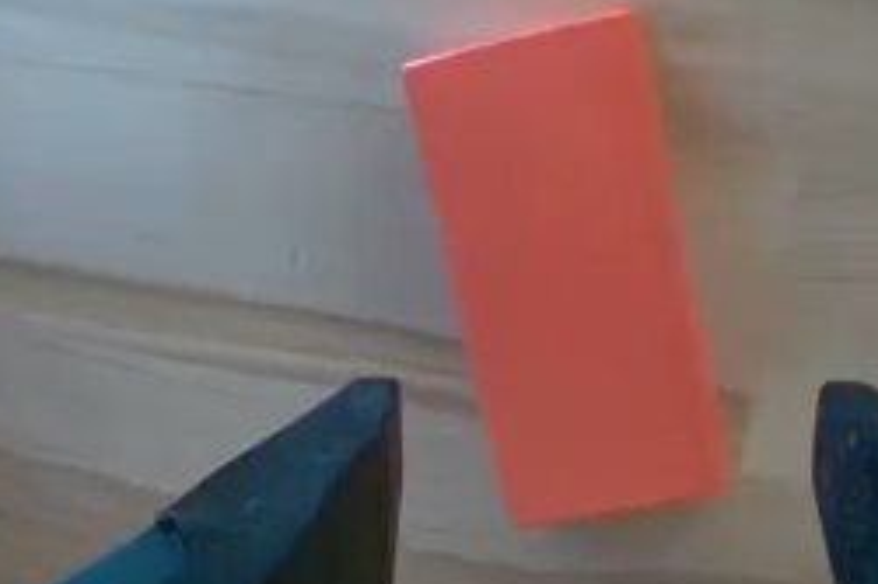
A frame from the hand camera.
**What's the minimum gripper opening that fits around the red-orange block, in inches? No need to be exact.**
1 inch

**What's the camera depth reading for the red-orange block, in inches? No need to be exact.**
5 inches

